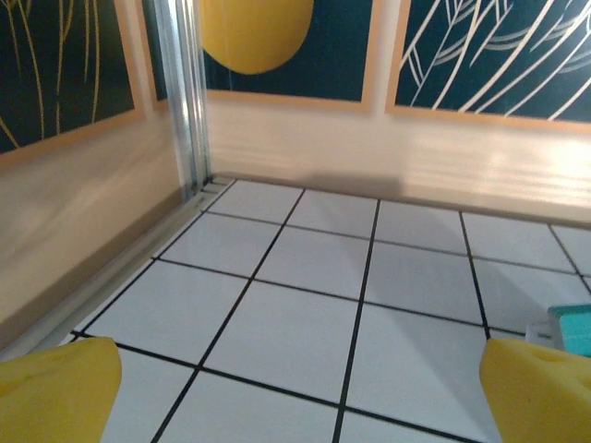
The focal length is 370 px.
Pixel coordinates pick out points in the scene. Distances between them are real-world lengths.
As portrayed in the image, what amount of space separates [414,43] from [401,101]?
0.07 m

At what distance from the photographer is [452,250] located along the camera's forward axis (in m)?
0.38

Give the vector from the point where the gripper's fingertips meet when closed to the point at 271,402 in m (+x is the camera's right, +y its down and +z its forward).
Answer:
(-0.016, 0.079, 0.135)

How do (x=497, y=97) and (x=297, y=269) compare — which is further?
(x=497, y=97)

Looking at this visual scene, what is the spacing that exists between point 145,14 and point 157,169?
18.5 centimetres

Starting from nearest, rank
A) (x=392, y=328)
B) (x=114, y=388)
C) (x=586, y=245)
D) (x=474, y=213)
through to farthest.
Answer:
(x=114, y=388) < (x=392, y=328) < (x=586, y=245) < (x=474, y=213)

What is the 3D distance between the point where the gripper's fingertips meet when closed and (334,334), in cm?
19.5

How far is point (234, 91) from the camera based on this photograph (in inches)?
19.74

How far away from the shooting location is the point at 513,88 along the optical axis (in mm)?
411

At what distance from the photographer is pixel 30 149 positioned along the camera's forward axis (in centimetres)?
31.3

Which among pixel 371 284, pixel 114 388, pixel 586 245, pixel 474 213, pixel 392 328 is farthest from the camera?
pixel 474 213

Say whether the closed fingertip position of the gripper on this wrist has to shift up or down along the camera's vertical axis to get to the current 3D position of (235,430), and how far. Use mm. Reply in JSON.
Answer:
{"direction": "down", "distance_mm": 88}

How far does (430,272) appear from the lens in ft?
1.14

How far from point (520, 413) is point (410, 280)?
0.868 ft

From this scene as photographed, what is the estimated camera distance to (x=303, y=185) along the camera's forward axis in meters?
0.54

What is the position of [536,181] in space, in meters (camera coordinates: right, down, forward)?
(0.300, -0.052, 0.448)

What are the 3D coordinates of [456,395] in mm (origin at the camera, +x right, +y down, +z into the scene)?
(106, 112, 236)

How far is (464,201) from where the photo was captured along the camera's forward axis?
1.582 ft

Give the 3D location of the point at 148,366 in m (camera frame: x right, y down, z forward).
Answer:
(-0.100, 0.099, 0.250)

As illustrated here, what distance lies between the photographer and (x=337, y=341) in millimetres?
273

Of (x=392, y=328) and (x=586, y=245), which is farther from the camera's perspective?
(x=586, y=245)

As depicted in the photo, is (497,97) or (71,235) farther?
(497,97)

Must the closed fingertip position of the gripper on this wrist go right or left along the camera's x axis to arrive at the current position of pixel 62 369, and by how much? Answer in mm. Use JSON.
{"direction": "left", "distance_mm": 48}

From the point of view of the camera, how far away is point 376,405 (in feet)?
0.75

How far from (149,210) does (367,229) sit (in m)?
0.29

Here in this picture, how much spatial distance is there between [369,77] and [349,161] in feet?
0.36
